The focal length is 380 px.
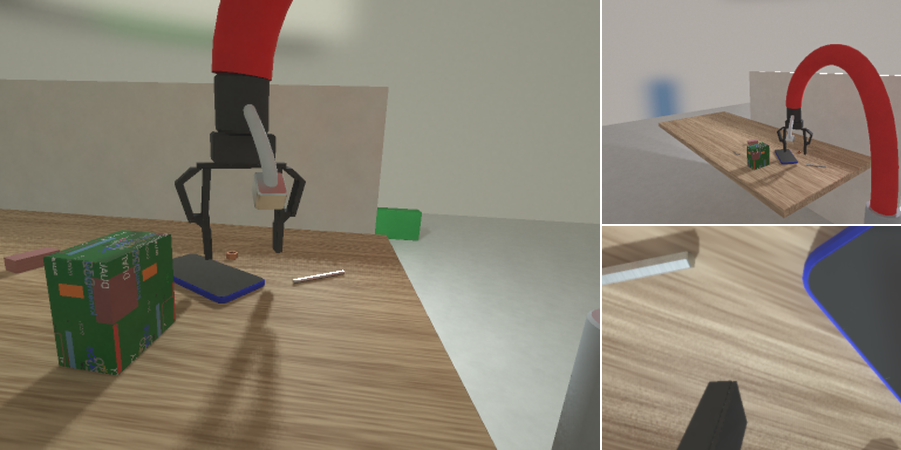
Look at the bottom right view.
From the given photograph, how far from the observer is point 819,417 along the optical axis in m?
0.17

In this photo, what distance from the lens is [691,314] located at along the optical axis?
5.91 inches

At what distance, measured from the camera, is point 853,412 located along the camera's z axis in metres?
0.17

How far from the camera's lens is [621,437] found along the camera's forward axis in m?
0.20

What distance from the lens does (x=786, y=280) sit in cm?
13.3

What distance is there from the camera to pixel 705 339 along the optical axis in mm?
156

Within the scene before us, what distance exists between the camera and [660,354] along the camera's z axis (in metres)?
0.17

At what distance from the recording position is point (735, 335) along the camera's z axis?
152 millimetres

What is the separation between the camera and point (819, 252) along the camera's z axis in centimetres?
11.7
